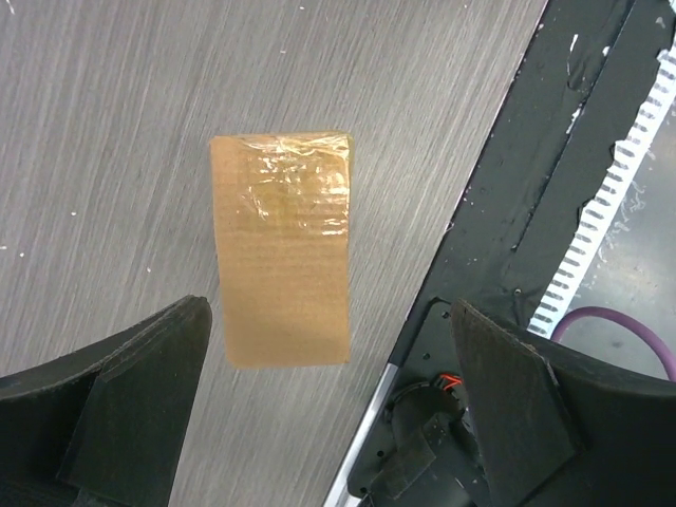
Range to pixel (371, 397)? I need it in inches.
14.6 inches
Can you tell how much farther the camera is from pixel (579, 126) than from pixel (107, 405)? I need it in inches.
9.7 inches
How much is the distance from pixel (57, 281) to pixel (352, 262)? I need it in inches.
9.6 inches
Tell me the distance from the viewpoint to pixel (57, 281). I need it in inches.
13.3 inches
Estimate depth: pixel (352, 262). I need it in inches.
13.7 inches
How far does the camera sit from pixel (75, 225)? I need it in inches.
13.0 inches
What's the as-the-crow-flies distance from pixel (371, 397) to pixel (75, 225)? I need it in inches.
11.3 inches
